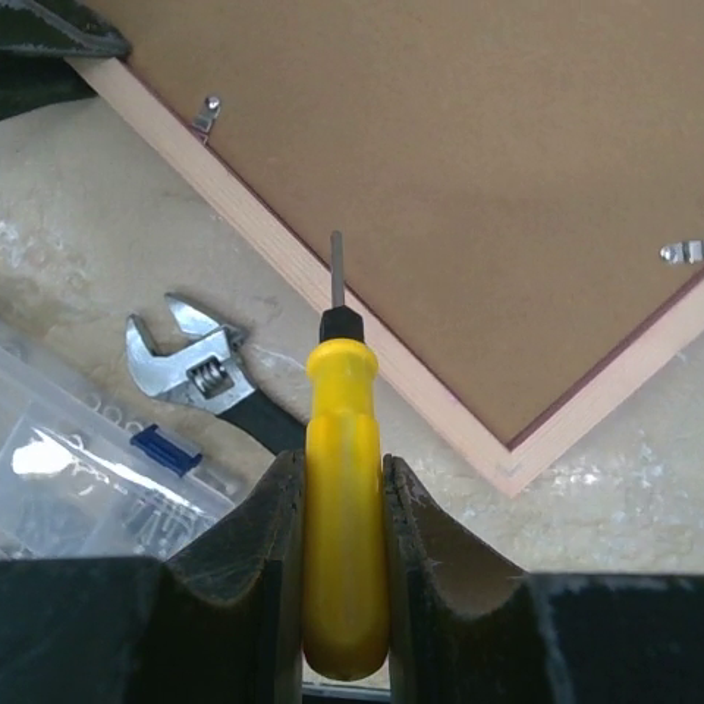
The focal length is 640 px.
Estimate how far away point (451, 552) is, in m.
0.09
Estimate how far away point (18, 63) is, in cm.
24.2
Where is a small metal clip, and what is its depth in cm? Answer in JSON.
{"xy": [204, 121], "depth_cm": 27.1}
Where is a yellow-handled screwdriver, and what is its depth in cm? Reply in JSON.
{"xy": [342, 553], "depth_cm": 11.3}
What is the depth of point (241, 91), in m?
0.27
